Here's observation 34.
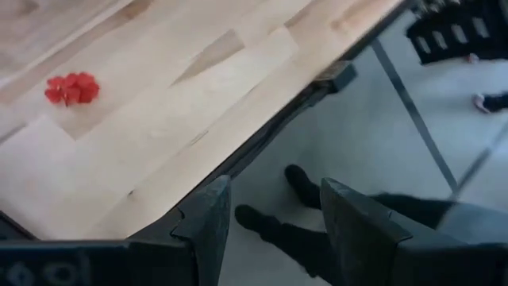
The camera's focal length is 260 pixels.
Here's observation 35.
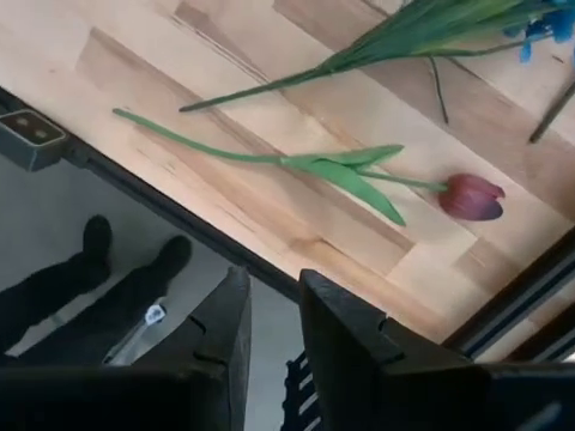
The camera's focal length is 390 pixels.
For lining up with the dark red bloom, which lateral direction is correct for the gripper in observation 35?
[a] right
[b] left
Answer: a
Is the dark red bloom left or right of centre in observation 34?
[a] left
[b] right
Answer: a
